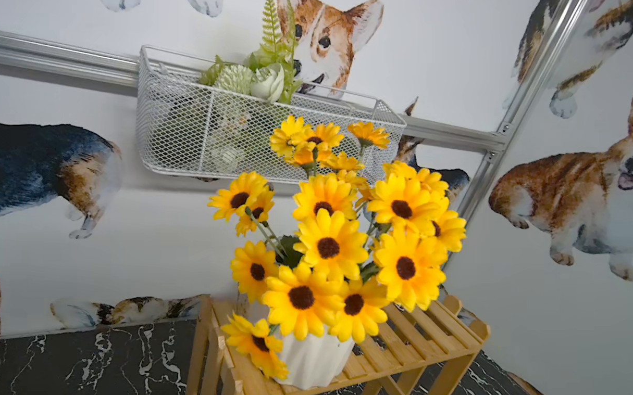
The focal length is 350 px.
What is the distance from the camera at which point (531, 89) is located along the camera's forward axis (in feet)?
2.86

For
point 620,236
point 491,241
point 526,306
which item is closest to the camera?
point 620,236

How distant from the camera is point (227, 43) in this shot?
1.716 ft

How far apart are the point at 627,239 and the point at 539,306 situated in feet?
0.66

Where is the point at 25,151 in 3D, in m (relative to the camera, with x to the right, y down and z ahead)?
(-0.391, -0.059, 0.425)

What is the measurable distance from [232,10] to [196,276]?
16.77 inches

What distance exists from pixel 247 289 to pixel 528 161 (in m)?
0.85

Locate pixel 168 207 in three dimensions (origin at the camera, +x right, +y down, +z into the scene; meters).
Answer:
(-0.252, 0.017, 0.559)

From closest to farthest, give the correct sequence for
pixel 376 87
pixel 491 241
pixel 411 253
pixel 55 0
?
pixel 411 253 → pixel 55 0 → pixel 376 87 → pixel 491 241

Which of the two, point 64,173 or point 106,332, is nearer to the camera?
point 64,173

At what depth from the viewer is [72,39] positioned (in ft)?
1.37

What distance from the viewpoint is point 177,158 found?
0.41m

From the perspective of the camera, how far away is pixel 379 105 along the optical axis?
644 mm

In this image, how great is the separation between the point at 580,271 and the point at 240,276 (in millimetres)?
818

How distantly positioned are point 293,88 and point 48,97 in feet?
1.04

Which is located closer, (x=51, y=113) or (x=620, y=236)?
(x=51, y=113)

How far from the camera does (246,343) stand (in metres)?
0.16

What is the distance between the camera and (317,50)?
0.60m

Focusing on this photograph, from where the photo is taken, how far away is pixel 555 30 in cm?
83.8

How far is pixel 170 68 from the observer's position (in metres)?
0.48

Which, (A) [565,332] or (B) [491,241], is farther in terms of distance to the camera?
(B) [491,241]

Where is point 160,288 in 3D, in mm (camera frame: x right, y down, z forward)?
(-295, 160, 609)

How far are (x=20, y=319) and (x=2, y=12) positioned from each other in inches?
16.72
